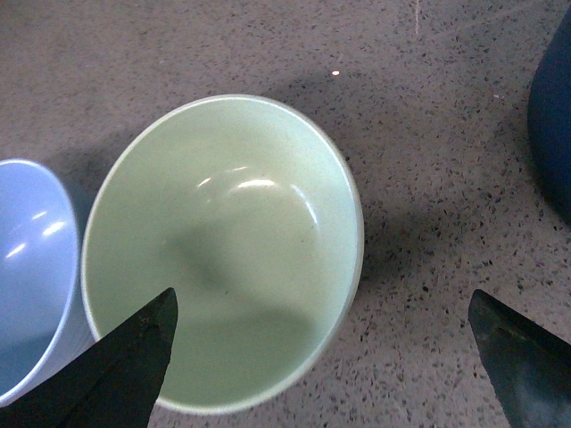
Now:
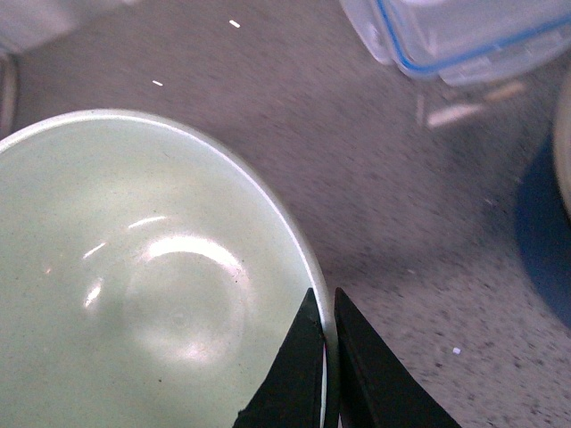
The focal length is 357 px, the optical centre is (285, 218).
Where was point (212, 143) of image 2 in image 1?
moved
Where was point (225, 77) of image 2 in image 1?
out of view
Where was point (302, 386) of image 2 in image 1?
on the gripper
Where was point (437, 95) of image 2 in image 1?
out of view
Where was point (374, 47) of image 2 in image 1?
out of view
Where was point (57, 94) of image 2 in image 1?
out of view
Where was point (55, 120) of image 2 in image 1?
moved
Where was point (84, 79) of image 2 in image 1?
out of view
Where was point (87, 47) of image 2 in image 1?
out of view
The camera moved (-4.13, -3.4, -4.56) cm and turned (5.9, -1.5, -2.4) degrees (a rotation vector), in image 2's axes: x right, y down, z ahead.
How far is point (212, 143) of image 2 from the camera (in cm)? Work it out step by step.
Same point in image 1: it moved, so can't triangulate
Estimated depth ~ 8.6 cm
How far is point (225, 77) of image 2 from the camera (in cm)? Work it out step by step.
Same point in image 1: out of view, so can't triangulate
Estimated depth ~ 32.6 cm
